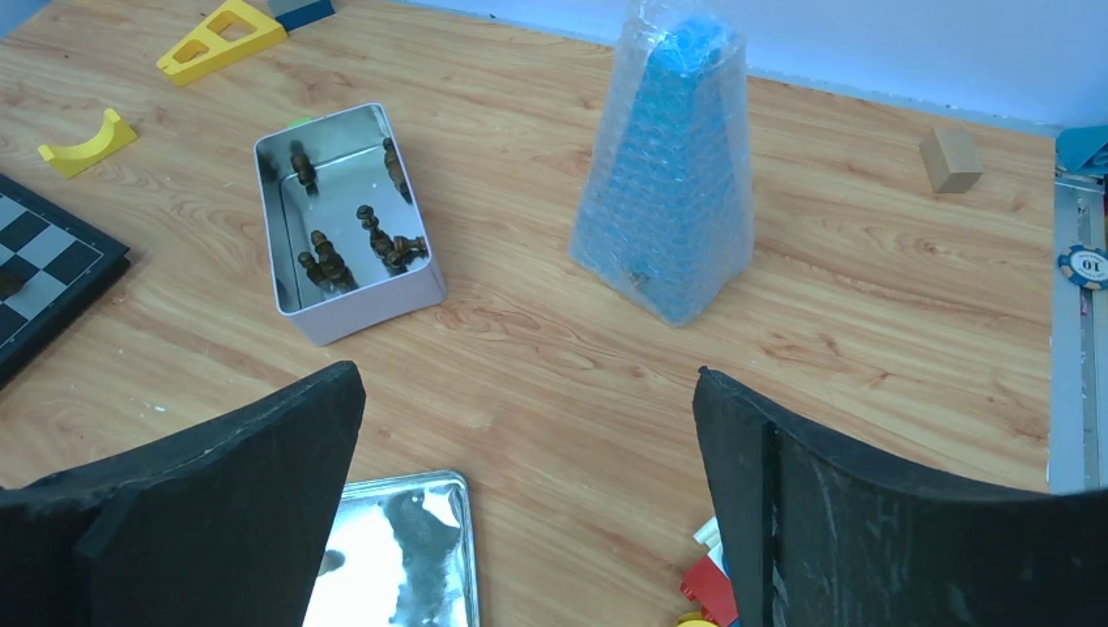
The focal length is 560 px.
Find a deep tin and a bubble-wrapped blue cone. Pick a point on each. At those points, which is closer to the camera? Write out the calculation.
Deep tin: at (371, 307), depth ~ 41.1 cm
Bubble-wrapped blue cone: at (669, 171), depth ~ 30.5 cm
Compare the depths: 30.5 < 41.1
Closer: bubble-wrapped blue cone
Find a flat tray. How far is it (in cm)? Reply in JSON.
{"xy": [446, 524], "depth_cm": 35.8}
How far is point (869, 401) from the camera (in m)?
0.378
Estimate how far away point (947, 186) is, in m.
0.450
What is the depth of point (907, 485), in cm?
6.9
